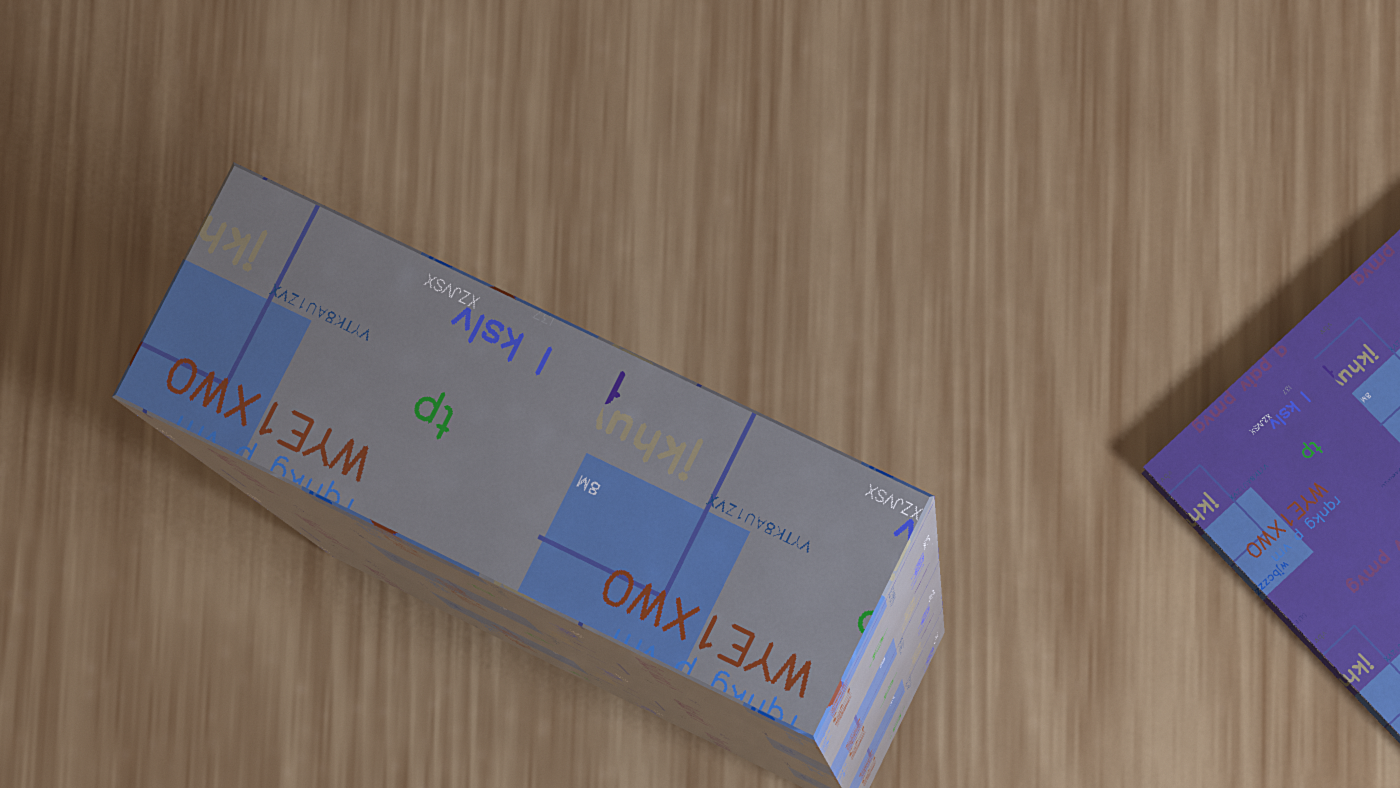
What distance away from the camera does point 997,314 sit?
3.760ft

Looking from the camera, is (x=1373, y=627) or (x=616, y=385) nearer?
(x=616, y=385)

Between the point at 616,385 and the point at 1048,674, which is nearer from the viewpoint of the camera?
the point at 616,385

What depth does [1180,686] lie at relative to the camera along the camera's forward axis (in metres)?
1.12

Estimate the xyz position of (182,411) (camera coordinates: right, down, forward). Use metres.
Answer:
(-0.119, 0.004, 0.850)

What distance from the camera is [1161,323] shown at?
3.746 ft

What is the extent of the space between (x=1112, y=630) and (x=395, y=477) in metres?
0.35

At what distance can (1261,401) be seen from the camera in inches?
44.14

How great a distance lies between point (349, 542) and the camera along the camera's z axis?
992 mm

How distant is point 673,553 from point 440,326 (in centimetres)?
7.5

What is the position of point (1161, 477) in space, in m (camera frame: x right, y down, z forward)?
(0.140, 0.025, 1.120)

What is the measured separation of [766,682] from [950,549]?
311 millimetres

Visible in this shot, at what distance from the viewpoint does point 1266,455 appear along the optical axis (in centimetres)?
111.8

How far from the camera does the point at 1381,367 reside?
1120 mm

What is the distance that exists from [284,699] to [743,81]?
0.24m

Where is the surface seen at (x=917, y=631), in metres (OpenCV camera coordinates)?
(0.059, 0.064, 1.001)

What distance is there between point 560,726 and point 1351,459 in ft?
0.83

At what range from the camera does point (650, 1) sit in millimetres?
1171

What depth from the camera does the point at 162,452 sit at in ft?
3.80

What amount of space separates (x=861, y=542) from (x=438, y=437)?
0.327 feet
